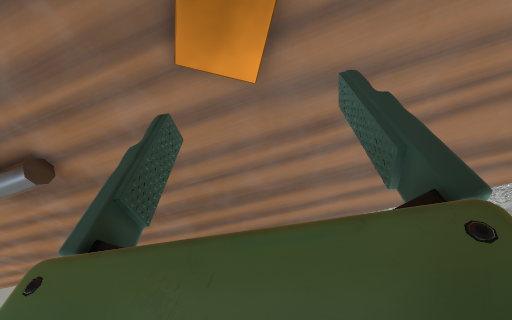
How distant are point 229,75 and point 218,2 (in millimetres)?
56

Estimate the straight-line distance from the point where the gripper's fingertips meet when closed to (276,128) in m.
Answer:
0.12

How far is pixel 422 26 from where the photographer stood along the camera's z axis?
19.6 cm

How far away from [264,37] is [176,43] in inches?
2.94

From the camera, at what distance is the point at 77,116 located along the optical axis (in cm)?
25.3

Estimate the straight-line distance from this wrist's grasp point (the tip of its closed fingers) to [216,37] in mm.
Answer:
90

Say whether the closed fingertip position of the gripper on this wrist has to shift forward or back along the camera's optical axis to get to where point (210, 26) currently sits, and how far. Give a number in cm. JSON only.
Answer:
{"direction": "forward", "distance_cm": 4.1}

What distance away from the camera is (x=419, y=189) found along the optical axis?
73 millimetres

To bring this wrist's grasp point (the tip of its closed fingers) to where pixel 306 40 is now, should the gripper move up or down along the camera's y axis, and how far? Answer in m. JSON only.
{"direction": "up", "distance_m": 0.076}

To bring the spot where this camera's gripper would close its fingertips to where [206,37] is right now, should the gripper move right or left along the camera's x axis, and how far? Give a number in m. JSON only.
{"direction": "left", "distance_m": 0.039}

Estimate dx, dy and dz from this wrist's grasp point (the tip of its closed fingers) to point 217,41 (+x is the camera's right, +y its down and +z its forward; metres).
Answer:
(-0.031, -0.068, 0.048)

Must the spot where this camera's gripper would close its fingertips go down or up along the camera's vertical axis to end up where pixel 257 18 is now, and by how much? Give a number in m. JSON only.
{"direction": "up", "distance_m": 0.081}

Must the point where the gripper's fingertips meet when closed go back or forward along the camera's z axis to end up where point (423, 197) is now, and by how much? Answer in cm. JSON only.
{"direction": "back", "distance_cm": 8.0}

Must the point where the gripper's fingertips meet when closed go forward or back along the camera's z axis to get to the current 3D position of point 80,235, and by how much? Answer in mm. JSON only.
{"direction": "back", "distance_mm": 63}

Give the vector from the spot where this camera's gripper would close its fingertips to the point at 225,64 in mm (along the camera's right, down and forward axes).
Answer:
(-26, -54, 60)

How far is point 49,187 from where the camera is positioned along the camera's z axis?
33.0cm

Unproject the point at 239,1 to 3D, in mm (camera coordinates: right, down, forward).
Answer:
(-13, -121, 173)

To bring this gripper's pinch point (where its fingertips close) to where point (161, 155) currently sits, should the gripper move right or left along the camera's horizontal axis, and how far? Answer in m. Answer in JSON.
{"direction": "left", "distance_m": 0.051}

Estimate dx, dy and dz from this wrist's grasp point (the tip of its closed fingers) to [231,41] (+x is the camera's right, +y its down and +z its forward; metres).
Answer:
(-0.019, -0.068, 0.048)
